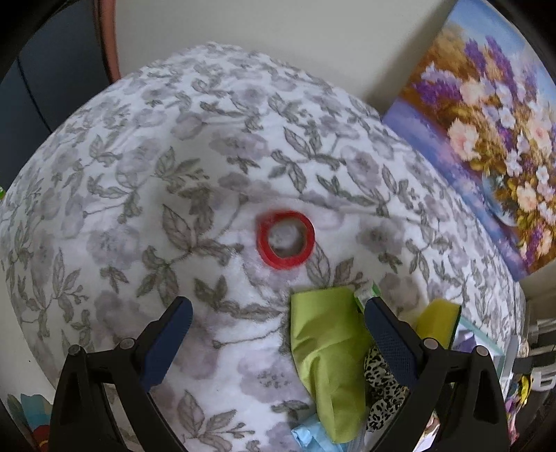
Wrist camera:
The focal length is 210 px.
If the floral bedcover at (x=136, y=208) drifted to the left in the image and the red tape roll at (x=278, y=263) didn't move, would the two get closer horizontally? no
Counting the red tape roll at (x=278, y=263) and the floral bedcover at (x=136, y=208), how many lie further right in the image than the floral bedcover at (x=136, y=208): one or none? one
